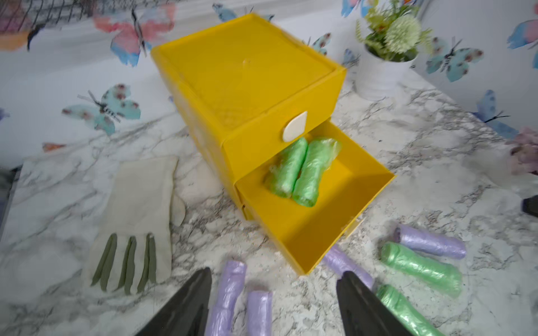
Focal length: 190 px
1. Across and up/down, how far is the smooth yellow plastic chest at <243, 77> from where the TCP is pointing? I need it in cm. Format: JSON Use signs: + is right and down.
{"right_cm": -4, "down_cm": -8}
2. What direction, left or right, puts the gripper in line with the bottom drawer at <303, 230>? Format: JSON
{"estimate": "right"}
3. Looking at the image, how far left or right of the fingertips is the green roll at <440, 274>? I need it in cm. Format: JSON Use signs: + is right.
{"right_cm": 27}
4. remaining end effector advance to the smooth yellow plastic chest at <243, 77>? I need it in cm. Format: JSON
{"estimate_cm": 20}
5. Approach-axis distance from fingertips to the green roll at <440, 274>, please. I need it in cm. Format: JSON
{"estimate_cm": 13}
